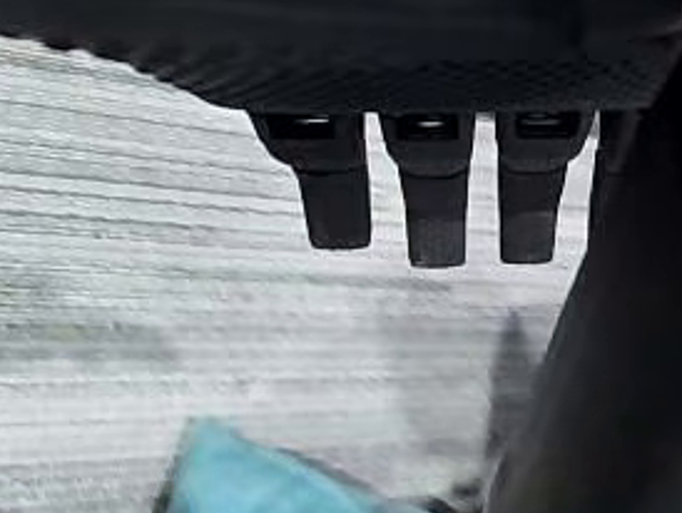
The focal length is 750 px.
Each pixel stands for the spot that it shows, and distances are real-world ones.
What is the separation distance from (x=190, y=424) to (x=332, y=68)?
0.56 meters

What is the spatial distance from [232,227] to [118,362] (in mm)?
130

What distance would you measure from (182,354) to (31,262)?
128 mm

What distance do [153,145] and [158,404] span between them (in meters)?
0.21

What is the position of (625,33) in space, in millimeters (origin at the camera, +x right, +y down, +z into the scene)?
(27, -21, 67)

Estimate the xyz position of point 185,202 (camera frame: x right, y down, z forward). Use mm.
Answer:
(-122, -45, 652)

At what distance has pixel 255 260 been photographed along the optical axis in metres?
0.65

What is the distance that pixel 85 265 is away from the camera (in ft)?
2.06

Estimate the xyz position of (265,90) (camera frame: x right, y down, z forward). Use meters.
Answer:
(-0.008, -0.019, 0.088)

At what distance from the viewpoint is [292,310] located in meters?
0.64

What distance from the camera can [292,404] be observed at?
0.62 meters

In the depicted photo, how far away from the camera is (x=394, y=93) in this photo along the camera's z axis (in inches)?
3.40

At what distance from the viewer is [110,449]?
0.60m

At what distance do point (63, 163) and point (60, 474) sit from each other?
230mm

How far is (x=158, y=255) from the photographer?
639 millimetres

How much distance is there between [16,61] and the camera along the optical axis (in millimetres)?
659

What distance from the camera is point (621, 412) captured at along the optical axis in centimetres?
7.7

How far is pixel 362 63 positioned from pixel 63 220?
0.60 meters
